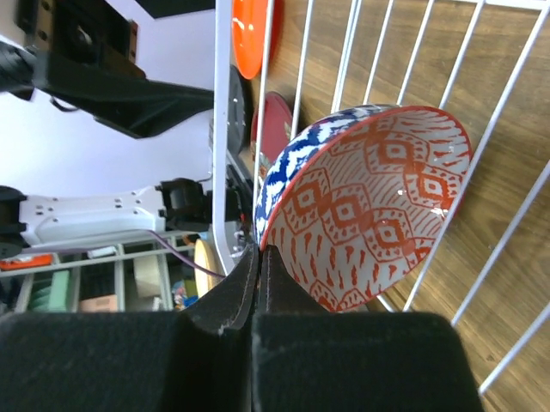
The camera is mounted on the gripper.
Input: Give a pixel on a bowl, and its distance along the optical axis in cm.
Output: (x=369, y=206), 19.5 centimetres
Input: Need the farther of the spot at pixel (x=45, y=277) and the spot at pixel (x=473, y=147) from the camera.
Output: spot at pixel (x=45, y=277)
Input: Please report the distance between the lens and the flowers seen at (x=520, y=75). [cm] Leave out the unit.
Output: Not visible.
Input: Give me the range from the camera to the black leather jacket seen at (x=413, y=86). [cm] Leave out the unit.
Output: Black leather jacket not found.
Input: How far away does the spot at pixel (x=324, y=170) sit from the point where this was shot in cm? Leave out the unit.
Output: 17.2
